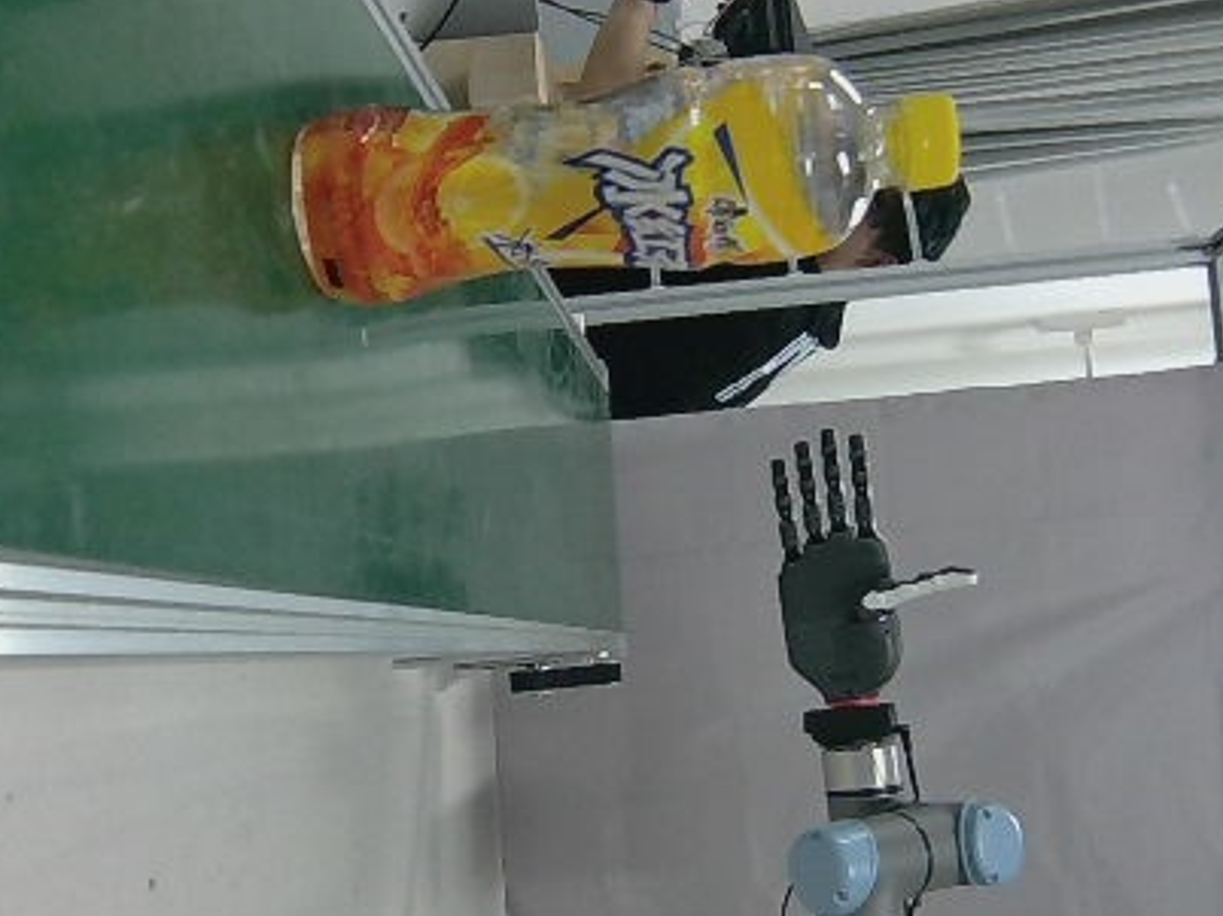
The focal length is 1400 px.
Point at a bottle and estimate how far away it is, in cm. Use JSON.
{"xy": [740, 159], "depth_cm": 44.1}
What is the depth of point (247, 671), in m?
0.927
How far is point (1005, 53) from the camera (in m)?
2.727
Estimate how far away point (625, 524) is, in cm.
169.6
